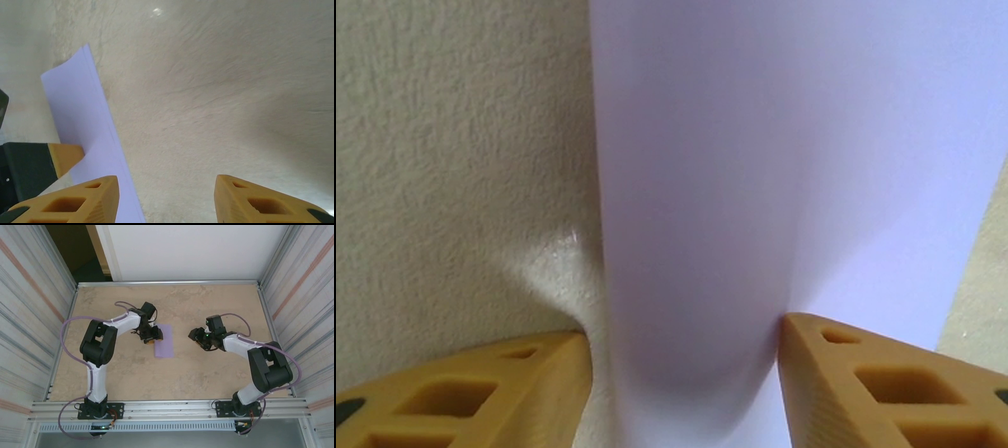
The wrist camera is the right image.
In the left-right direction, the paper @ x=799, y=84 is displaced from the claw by 0.7 in right.
